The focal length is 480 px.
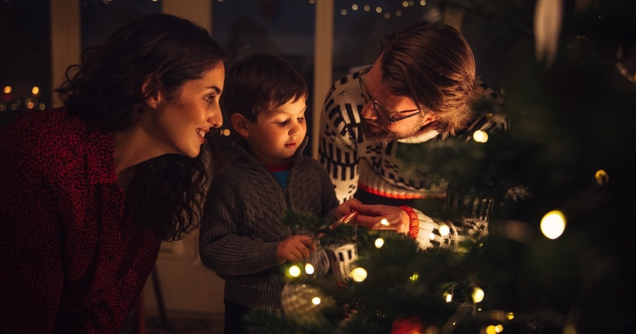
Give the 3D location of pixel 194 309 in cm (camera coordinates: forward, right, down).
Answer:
(245, -63, 73)

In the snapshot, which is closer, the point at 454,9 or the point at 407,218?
the point at 454,9

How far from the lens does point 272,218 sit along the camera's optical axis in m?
1.12

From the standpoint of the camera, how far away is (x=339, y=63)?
225 centimetres

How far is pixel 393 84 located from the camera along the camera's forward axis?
3.98ft

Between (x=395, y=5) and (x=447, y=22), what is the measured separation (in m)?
1.73

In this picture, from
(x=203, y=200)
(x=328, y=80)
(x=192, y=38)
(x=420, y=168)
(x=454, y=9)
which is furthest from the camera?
(x=328, y=80)

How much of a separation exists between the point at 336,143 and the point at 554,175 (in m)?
0.98

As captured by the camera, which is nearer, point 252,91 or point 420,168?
point 420,168

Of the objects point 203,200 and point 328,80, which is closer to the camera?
point 203,200

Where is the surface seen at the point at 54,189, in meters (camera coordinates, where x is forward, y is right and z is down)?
(0.97, -0.53, 0.04)

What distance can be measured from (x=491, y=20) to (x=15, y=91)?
261 cm

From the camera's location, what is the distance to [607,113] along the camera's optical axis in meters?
0.43

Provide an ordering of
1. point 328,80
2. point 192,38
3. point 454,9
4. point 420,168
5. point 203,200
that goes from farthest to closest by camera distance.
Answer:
point 328,80
point 203,200
point 192,38
point 420,168
point 454,9

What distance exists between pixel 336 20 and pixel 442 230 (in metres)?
1.60

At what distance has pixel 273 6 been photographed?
7.49 ft

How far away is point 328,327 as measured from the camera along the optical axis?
557 mm

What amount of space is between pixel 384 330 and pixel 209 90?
690 millimetres

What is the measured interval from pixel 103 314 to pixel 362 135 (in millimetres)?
832

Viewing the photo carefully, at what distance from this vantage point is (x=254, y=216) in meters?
1.11

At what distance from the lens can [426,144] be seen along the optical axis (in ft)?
1.87

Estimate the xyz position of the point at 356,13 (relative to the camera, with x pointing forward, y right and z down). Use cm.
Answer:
(222, 18, -71)

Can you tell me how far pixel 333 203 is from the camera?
1.24 meters
